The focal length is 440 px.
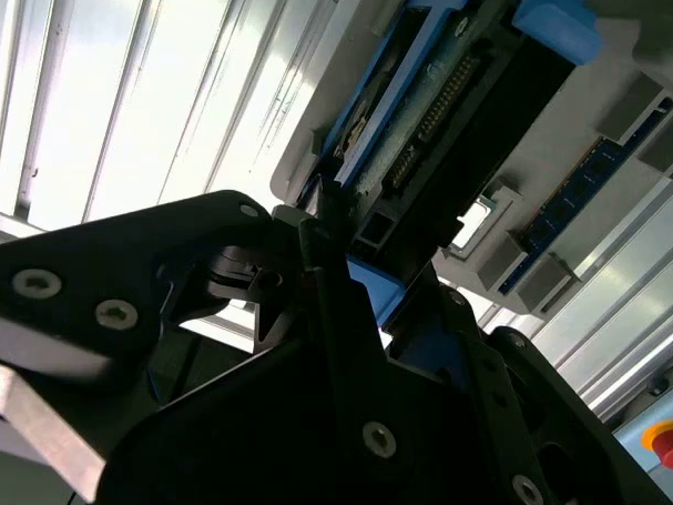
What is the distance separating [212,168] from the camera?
10.56 inches

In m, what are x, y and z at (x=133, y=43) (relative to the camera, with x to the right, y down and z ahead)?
(-0.109, -0.112, 0.232)

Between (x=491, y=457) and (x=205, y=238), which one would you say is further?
(x=205, y=238)

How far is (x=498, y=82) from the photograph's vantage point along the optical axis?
0.335ft

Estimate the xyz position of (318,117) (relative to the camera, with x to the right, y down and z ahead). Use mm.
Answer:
(-10, -76, 246)

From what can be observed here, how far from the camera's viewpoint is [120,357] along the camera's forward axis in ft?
0.204

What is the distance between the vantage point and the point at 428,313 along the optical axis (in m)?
0.121

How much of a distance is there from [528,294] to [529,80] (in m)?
0.224

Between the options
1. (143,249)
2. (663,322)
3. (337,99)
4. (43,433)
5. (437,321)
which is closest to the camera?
(43,433)

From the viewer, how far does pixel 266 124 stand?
0.837 feet

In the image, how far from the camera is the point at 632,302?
324 mm

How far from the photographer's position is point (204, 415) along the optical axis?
64 mm

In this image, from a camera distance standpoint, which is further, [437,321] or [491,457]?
[437,321]

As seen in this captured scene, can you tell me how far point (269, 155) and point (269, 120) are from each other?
0.021 m

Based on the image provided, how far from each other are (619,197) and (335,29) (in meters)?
0.199

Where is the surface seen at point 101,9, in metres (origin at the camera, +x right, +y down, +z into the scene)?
(-0.122, -0.126, 0.224)

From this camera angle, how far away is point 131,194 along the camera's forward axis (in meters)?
0.277

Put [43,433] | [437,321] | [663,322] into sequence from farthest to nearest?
[663,322] > [437,321] > [43,433]

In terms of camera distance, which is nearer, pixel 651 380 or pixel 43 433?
pixel 43 433

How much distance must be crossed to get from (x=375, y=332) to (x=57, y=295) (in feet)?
0.180

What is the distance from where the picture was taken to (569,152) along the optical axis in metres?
0.255

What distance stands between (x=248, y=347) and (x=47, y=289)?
0.928 ft
